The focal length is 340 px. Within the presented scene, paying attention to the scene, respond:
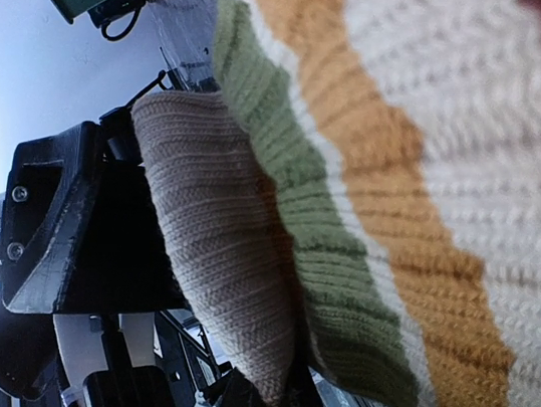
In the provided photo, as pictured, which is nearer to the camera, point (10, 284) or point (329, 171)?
point (329, 171)

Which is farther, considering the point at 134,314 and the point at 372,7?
the point at 134,314

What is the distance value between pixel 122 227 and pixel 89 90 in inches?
31.47

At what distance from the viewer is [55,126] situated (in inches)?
30.60

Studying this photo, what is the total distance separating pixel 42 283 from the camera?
0.314 ft

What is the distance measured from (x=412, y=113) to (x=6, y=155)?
1.041 m

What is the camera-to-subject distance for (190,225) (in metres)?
0.078

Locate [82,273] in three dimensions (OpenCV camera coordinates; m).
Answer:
(-0.076, 0.028, 0.123)

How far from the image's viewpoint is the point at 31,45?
0.626 m

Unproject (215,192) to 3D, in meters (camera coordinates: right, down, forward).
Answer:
(-0.014, -0.003, 0.084)

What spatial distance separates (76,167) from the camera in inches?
2.78

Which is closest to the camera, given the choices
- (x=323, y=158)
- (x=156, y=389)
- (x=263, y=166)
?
(x=323, y=158)

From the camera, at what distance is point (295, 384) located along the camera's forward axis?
0.075 m

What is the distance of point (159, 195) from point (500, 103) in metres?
0.072

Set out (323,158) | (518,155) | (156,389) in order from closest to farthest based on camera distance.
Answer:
(518,155) < (323,158) < (156,389)

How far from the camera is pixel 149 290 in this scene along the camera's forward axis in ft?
0.454

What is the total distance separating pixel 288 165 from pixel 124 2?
65.4cm

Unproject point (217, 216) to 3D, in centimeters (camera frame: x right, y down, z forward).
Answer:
(-1.3, 0.3, 8.2)

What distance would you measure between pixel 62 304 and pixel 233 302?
7.8 centimetres

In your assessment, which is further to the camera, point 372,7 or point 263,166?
point 263,166

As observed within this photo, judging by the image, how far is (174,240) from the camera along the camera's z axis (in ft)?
0.253

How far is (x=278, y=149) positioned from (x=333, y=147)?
0.018m

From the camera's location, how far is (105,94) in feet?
2.588
